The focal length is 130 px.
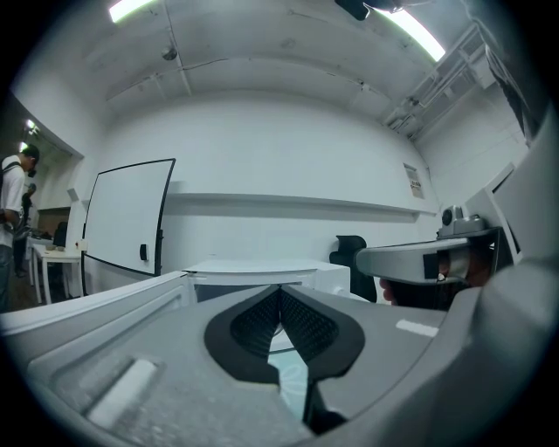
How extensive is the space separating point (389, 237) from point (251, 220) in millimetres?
1580

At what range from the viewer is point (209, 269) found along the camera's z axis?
304 millimetres

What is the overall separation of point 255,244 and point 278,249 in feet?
0.649

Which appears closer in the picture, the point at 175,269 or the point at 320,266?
the point at 320,266

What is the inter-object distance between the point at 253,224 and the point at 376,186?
1369 millimetres

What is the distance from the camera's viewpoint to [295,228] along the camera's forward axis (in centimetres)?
116.3

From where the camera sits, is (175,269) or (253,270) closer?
(253,270)

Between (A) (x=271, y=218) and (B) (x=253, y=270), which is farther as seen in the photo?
(A) (x=271, y=218)

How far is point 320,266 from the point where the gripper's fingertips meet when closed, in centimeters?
30.7

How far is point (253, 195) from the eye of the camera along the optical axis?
1.042 m

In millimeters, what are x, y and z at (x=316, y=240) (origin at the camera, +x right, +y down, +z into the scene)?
(338, 163, 1172)

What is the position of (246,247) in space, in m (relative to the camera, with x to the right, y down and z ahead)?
(-0.275, 0.209, 1.078)

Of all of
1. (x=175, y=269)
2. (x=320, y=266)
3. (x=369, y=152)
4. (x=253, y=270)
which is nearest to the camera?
(x=253, y=270)

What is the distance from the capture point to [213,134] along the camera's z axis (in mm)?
1075

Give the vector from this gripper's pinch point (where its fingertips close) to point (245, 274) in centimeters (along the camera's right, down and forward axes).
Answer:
(-9.0, 7.4, 19.6)

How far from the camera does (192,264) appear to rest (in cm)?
98.7

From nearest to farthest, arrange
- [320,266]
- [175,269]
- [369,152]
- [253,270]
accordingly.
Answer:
[253,270]
[320,266]
[175,269]
[369,152]

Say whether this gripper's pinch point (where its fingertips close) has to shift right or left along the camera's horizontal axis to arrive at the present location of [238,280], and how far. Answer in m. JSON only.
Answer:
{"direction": "left", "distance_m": 0.107}

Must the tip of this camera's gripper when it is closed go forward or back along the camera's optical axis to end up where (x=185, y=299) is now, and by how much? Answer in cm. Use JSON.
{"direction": "forward", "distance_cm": 12.4}

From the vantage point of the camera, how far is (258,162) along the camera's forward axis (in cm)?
108.4

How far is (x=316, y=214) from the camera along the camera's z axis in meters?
1.216

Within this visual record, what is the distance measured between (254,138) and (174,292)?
4.348ft

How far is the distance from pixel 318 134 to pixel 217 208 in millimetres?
1295

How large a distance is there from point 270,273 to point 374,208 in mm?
1510

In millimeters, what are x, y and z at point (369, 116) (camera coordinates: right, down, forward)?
(1433, -1706, 1527)

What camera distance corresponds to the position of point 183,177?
3.161 feet

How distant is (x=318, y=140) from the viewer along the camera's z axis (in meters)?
1.236
